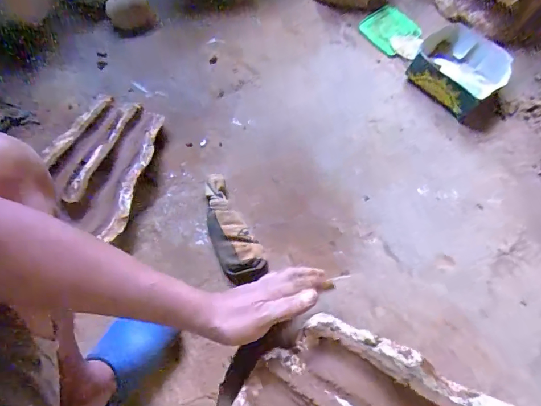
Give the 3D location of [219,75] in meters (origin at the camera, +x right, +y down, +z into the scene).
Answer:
(-0.136, -0.329, 1.027)

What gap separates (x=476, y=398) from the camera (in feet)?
1.40

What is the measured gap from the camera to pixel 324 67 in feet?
3.59

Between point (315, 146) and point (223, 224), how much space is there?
1.124 feet

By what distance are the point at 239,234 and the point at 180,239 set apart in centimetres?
13.1

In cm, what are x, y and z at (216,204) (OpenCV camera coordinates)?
(-11.6, 0.4, 81.0)

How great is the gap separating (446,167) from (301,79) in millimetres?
459

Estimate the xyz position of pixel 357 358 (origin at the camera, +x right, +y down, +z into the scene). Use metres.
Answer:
(0.096, 0.175, 0.439)

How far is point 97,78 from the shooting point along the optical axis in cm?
100.4

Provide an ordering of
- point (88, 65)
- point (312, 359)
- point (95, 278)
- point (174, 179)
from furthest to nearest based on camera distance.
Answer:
1. point (88, 65)
2. point (174, 179)
3. point (312, 359)
4. point (95, 278)

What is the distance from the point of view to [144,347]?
2.205 ft

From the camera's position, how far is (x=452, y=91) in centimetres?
103.1

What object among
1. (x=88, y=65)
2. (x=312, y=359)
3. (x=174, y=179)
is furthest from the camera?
(x=88, y=65)

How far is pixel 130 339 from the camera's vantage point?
66.4 cm

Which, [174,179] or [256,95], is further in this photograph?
[256,95]

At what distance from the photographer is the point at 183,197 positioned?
84.1cm

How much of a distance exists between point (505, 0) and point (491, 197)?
1.631 ft

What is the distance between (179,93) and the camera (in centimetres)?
104.4

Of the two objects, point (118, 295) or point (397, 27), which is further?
point (397, 27)

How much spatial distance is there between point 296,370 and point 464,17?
107.9 centimetres

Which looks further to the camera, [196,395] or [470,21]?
[470,21]

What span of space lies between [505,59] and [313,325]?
91.2 cm

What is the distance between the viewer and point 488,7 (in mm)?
1091
